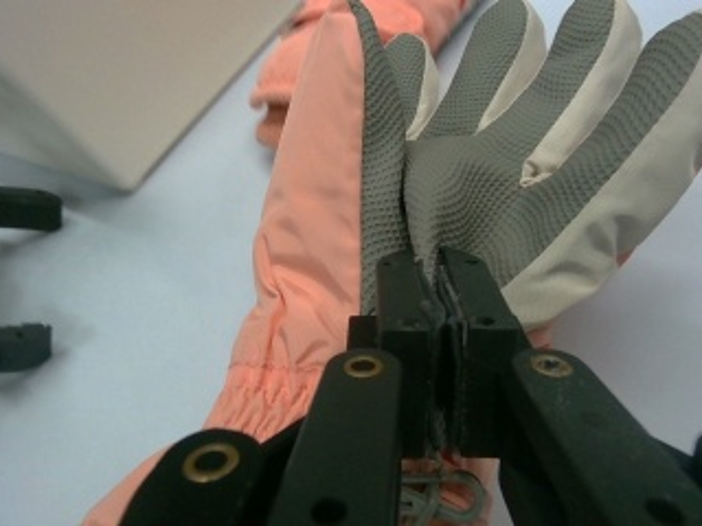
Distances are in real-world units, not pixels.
the point at (284, 108) ↔ the point at (189, 250) distance - 8.3 cm
which farther the point at (338, 136) vs the point at (44, 336) - The point at (44, 336)
the point at (248, 158) z-depth - 26.5 cm
the point at (284, 108) depth from viewpoint - 22.7 cm
the point at (338, 136) → the point at (95, 421) length - 16.4 cm
distance from the point at (44, 336) to the point at (248, 158) - 12.8 cm
depth to the point at (209, 349) - 20.1 cm
measured depth of the point at (95, 421) - 20.1 cm
